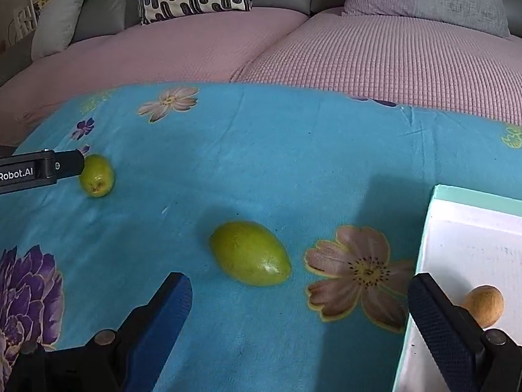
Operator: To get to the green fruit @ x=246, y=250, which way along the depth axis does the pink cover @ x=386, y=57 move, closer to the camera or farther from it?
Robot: closer
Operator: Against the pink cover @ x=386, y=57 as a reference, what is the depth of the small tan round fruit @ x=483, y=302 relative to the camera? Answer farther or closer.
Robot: closer
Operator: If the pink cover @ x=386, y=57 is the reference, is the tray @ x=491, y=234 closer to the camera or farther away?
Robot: closer
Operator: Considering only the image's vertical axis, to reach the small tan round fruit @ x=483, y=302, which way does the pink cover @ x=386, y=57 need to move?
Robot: down
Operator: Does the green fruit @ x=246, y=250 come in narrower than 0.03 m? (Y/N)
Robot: N
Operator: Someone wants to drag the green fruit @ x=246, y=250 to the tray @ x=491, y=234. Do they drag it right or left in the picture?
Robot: right
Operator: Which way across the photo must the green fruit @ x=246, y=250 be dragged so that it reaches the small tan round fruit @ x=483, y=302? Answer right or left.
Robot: right
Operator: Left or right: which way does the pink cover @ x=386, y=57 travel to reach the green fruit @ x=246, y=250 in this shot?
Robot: left
